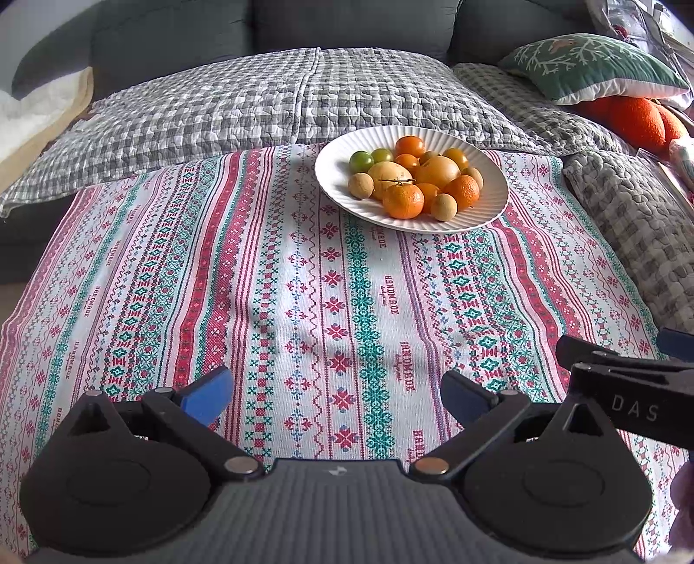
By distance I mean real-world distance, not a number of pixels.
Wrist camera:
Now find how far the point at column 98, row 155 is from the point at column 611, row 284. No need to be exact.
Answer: 30 in
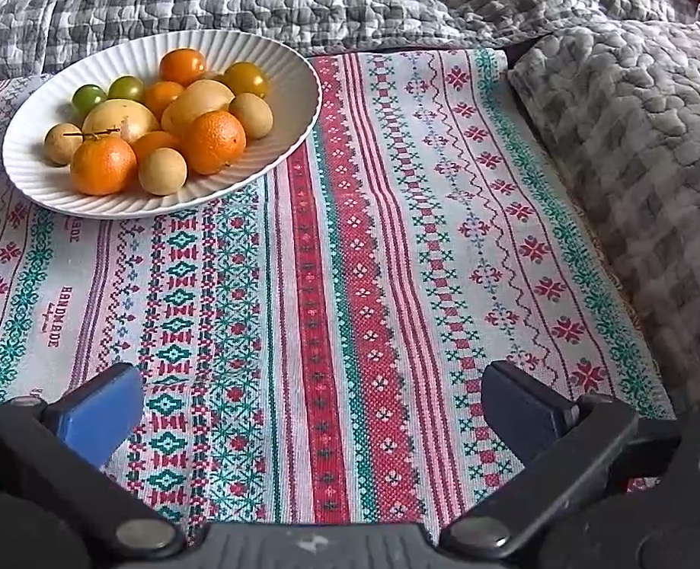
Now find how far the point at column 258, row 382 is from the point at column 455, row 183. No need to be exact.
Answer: 7 in
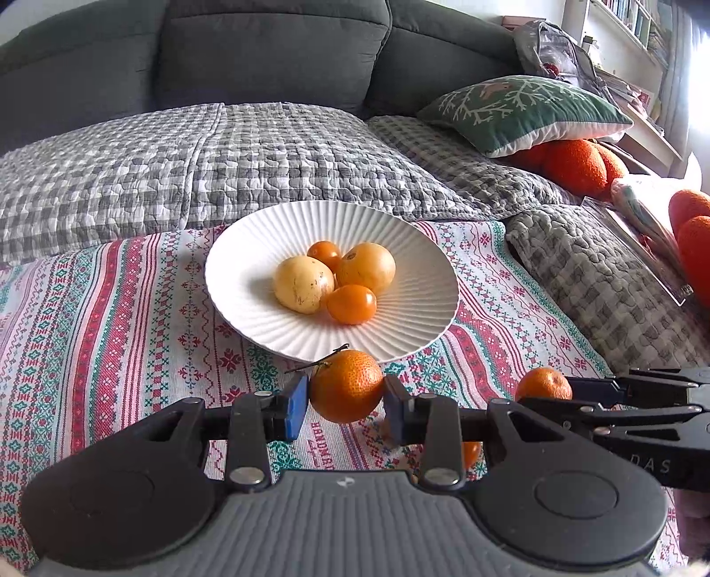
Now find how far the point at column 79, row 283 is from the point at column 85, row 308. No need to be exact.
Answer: 2 in
